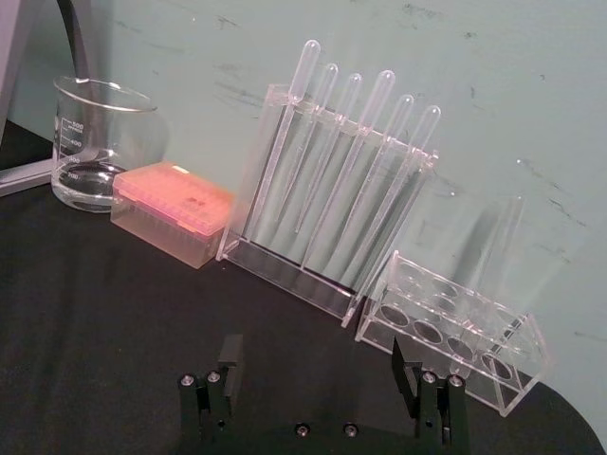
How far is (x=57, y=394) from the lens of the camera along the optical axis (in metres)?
0.222

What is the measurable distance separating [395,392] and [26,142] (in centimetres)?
51.5

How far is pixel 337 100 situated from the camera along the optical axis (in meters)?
0.369

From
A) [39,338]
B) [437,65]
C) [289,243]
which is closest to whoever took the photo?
[39,338]

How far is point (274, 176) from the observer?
1.340ft

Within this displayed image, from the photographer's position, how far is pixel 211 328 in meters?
0.310

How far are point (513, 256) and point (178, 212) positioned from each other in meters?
0.334

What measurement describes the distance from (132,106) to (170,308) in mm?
231

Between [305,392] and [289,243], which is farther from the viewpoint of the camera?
[289,243]

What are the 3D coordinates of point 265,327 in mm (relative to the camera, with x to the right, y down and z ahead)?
(-32, 89, 333)

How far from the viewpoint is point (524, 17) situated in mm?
302

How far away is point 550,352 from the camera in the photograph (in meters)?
0.397

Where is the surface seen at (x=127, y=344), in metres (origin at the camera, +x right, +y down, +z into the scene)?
(-0.125, 0.085, 0.268)

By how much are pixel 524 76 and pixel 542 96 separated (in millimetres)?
24

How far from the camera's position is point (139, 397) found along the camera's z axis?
23.8 centimetres

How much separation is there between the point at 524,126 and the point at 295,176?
0.221 metres

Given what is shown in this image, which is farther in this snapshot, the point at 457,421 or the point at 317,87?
the point at 317,87

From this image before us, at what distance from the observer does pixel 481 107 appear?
13.18 inches

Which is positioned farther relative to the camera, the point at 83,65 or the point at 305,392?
the point at 83,65

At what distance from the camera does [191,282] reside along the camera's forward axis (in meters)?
0.349

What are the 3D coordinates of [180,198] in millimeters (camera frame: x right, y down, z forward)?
(-121, -29, 375)

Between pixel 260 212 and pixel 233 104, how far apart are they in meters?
0.122

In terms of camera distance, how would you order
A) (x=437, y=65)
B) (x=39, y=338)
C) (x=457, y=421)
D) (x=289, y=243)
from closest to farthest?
(x=457, y=421), (x=39, y=338), (x=437, y=65), (x=289, y=243)
